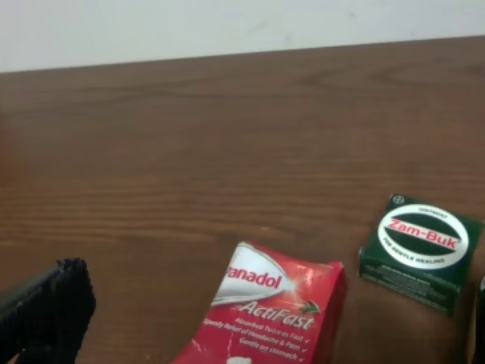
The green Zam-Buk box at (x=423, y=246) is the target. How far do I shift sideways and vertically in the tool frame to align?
right 8.7 centimetres, down 11.5 centimetres
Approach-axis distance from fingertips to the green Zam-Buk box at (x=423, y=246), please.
13.9 centimetres
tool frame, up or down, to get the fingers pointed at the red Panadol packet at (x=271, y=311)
down
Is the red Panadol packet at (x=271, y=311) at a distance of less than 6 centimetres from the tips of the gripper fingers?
no
